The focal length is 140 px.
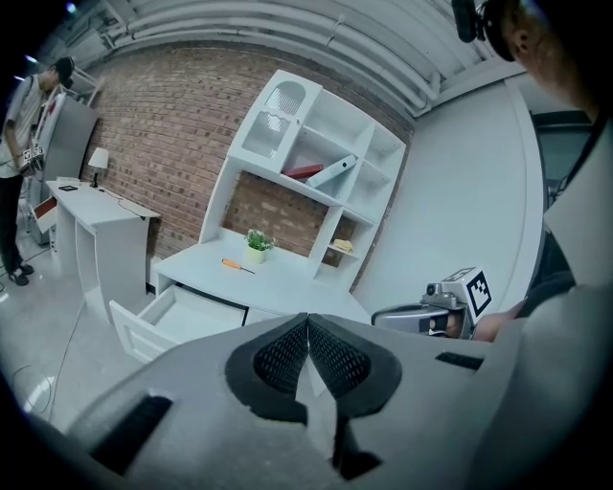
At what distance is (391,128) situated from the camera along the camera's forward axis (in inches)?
42.49

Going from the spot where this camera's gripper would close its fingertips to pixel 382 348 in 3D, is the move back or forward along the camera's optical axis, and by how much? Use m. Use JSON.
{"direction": "back", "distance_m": 0.057}

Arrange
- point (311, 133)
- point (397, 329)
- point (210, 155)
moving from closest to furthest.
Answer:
point (397, 329) < point (311, 133) < point (210, 155)

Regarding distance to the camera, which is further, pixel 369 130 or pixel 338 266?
pixel 338 266

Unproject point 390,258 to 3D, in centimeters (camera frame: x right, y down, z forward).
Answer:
(70.4, 13.5, 110.9)

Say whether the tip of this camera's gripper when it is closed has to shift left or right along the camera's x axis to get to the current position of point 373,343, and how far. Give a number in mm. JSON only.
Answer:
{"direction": "right", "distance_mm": 25}

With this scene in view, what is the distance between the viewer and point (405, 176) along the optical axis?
3.818 ft

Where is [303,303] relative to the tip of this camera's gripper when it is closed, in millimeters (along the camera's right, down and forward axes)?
(-21, 216, 497)

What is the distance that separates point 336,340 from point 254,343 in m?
0.043

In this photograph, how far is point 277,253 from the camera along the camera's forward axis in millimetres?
1044

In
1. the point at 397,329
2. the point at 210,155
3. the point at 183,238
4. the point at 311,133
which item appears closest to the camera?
the point at 397,329

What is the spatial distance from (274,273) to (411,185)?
4.425ft

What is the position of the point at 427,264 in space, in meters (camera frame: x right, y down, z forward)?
(0.814, 0.147, 0.798)

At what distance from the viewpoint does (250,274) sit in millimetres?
670

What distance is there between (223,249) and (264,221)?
1.229 ft

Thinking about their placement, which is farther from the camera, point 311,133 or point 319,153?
point 319,153

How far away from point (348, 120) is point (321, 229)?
0.831m

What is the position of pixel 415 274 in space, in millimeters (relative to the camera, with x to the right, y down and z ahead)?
(763, 221, 861)

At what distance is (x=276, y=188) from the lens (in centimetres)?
101.9

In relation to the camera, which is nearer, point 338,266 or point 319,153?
point 319,153

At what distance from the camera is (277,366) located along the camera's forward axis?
0.209 ft

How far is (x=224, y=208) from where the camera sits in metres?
0.903

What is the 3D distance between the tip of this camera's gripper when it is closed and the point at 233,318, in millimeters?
612

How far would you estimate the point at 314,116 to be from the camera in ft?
2.860

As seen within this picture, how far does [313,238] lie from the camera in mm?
1164

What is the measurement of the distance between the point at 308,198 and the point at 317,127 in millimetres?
544

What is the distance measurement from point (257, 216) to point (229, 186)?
297 millimetres
